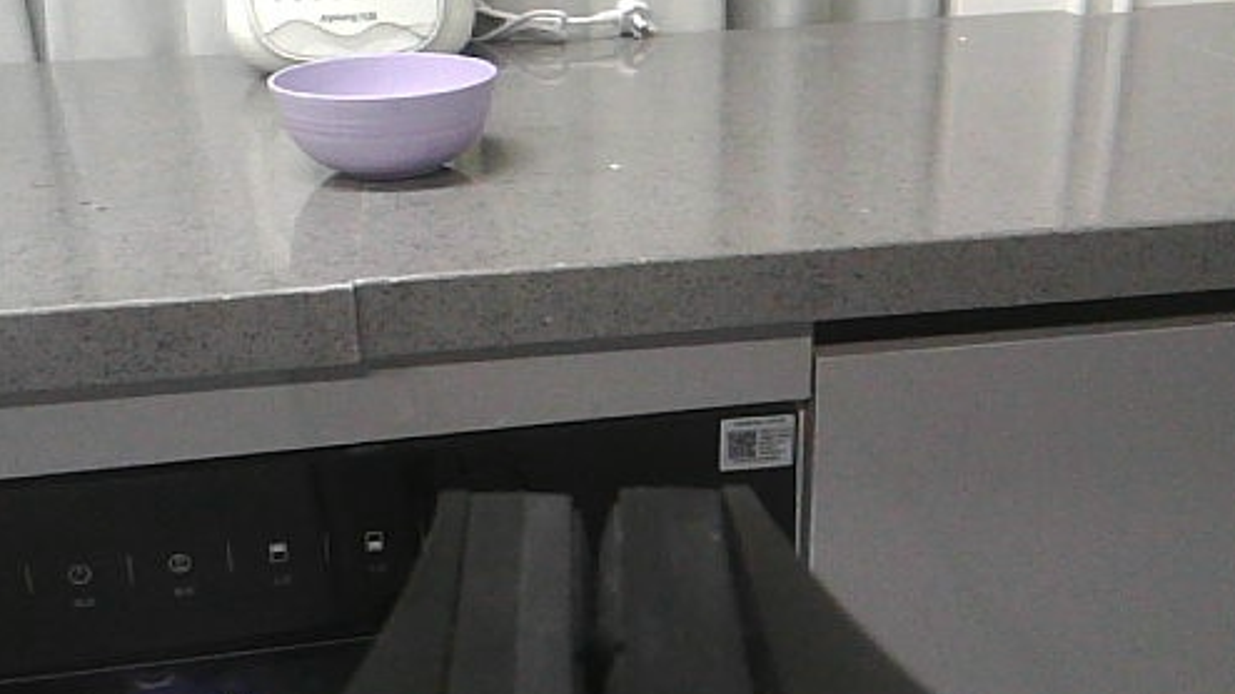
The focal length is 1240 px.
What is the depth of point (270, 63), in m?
0.996
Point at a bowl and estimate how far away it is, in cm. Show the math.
Pixel: (370, 116)
Opposite edges: (280, 116), (485, 116)
Apparent size = 485 − 280 = 205 px
Physical size ≈ 11.5 cm
Depth = focal length × physical size / apparent size = 1240 × 11.5 / 205 = 69.6 cm
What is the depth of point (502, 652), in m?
0.090
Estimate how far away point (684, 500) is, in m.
0.112
